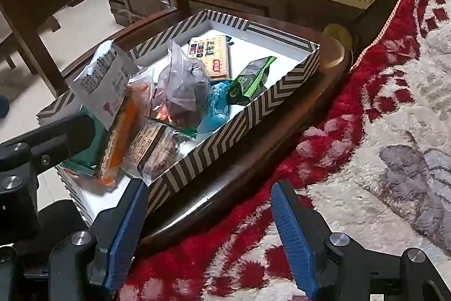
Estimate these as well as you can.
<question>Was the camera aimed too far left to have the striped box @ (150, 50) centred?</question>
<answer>no</answer>
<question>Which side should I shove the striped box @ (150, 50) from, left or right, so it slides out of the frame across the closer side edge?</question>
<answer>right</answer>
